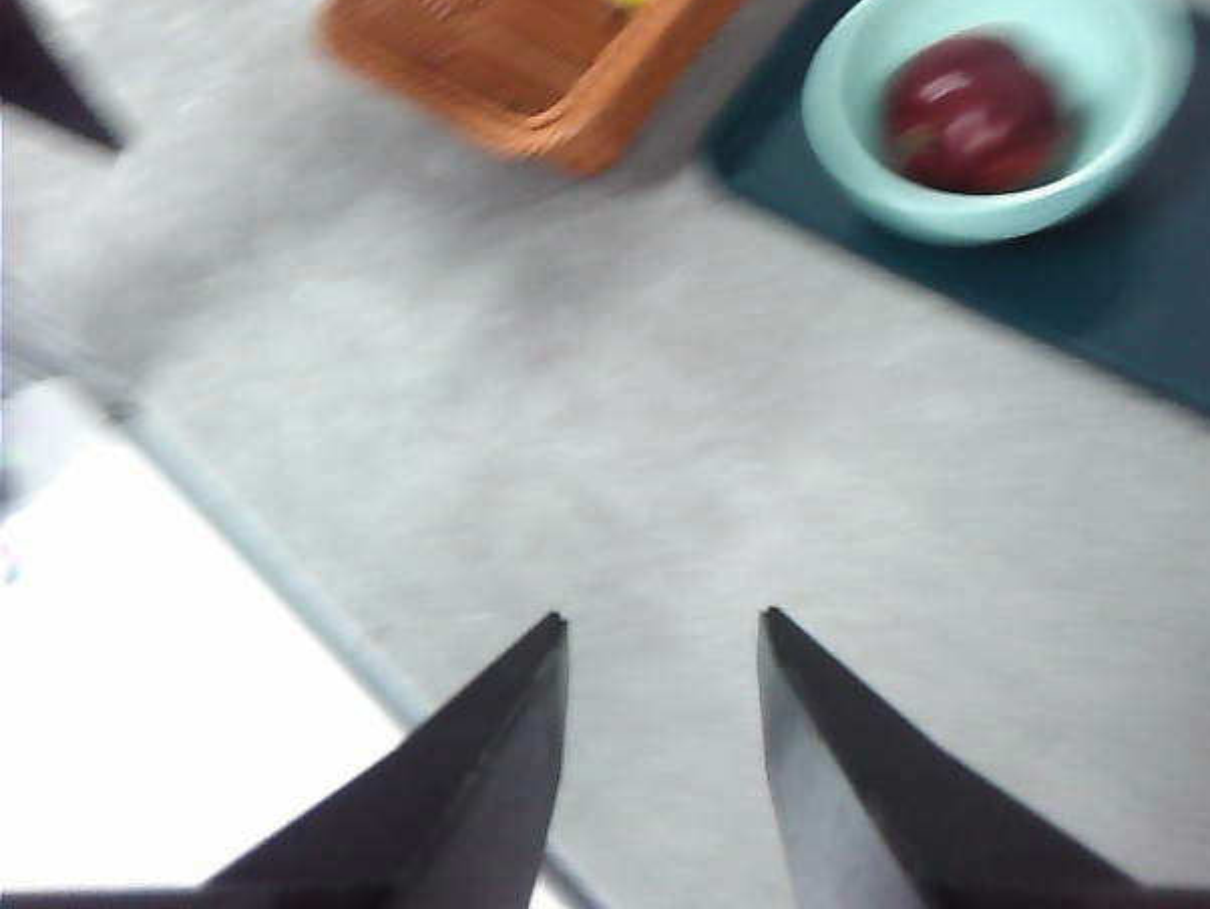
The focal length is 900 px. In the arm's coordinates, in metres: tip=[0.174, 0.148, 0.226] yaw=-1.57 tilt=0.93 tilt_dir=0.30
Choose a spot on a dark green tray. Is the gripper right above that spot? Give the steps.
Dark green tray: at (1158, 286)
Where the gripper would land: (891, 806)
Gap right in the image ~ 0.115 m
Gap up in the image ~ 0.170 m
Image right, in the arm's axes = (cos(yaw), sin(yaw)) = (cos(-1.57), sin(-1.57)) = (0.001, -1.000)
Image up, in the arm's axes = (-sin(yaw), cos(yaw)) = (1.000, 0.001)
Move = gap right * image right + gap up * image up = 0.115 * (0.001, -1.000) + 0.170 * (1.000, 0.001) = (0.170, -0.115) m
Goal = tip + move = (0.174, 0.148) + (0.170, -0.115) = (0.344, 0.033) m
Length of the move = sqrt(0.170**2 + (-0.115)**2) = 0.205 m
Lined up (within 0.02 m)? 0.205 >= 0.02, so no
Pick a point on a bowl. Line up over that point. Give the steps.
Bowl: at (1082, 9)
Where the gripper would land: (891, 806)
Gap right in the image ~ 0.107 m
Gap up in the image ~ 0.265 m
Image right, in the arm's axes = (cos(yaw), sin(yaw)) = (cos(-1.57), sin(-1.57)) = (0.001, -1.000)
Image up, in the arm's axes = (-sin(yaw), cos(yaw)) = (1.000, 0.001)
Move = gap right * image right + gap up * image up = 0.107 * (0.001, -1.000) + 0.265 * (1.000, 0.001) = (0.265, -0.107) m
Goal = tip + move = (0.174, 0.148) + (0.265, -0.107) = (0.439, 0.041) m
Length of the move = sqrt(0.265**2 + (-0.107)**2) = 0.286 m
Already lined up (within 0.02 m)? 0.286 >= 0.02, so no
